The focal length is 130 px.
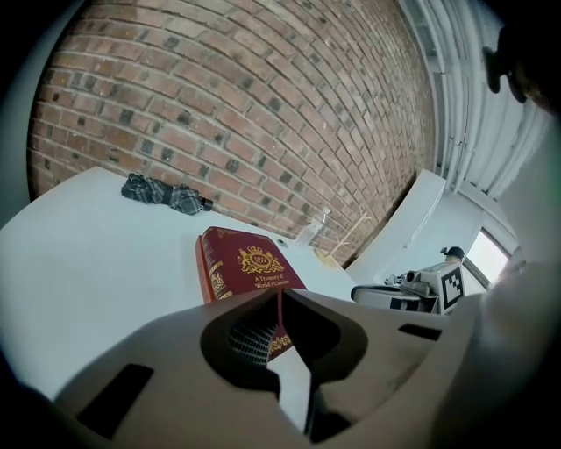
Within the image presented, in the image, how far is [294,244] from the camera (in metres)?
0.63

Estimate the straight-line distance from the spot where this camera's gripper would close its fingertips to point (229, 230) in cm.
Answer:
18.3

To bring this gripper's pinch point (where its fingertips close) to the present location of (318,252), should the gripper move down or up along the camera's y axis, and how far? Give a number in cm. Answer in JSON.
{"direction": "down", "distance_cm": 9.7}

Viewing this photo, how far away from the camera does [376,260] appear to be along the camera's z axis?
3.316 ft

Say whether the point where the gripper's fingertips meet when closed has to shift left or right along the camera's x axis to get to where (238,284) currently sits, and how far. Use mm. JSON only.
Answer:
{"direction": "left", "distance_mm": 61}

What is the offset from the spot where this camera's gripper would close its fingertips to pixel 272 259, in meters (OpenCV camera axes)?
(-0.021, 0.015, 0.152)

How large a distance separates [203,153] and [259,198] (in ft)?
0.79

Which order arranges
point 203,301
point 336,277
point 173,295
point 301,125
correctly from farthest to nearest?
point 336,277 → point 301,125 → point 203,301 → point 173,295

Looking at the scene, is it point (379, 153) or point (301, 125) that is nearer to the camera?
point (301, 125)

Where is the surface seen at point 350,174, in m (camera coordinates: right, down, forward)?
(0.364, -0.261, 0.602)

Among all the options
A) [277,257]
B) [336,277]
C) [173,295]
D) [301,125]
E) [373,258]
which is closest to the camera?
[173,295]

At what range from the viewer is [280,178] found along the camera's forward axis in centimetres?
47.9

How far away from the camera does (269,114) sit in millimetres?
335

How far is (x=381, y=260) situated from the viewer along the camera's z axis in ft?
3.20

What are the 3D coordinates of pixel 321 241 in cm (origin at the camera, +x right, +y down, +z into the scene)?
(27.8, 10.7, 83.7)

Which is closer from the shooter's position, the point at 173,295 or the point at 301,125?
the point at 173,295

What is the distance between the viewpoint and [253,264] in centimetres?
21.7

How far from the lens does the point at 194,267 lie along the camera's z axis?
0.23m

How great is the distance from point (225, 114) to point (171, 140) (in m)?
0.17

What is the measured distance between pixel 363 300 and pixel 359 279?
3.826ft

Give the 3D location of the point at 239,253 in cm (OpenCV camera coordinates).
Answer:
(-6.6, 4.9, 21.7)

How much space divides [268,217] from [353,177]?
1.635ft

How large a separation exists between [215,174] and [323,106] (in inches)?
17.51

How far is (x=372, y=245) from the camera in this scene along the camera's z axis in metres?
1.08

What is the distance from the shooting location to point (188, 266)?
0.727ft

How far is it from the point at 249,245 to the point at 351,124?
2.063 ft

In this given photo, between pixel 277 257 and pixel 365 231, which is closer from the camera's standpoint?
pixel 277 257
